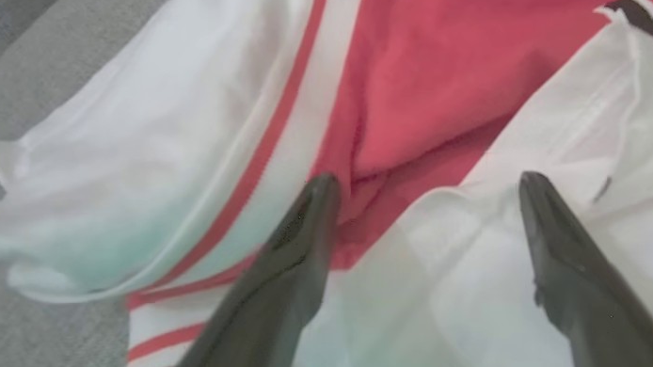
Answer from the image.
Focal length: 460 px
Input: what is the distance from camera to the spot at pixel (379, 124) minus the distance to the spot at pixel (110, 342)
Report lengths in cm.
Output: -2.4 cm.
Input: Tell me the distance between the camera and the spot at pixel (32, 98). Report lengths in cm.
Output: 18.6 cm.
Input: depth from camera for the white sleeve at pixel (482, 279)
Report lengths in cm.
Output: 9.5 cm.
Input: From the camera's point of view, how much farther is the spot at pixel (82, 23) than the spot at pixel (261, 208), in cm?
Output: 8.9 cm.
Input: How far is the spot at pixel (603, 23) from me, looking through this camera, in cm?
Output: 9.2 cm.
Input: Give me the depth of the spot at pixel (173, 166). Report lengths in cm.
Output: 10.7 cm.
